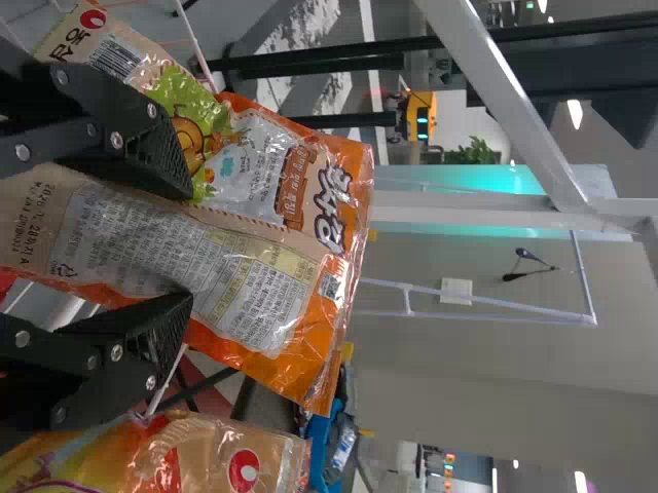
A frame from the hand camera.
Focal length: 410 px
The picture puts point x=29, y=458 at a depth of thirteen centimetres.
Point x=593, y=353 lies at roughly one hundred thirty-five centimetres from the camera.
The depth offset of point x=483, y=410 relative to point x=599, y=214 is one hundred thirty-one centimetres.
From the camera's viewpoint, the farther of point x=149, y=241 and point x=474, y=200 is point x=474, y=200.
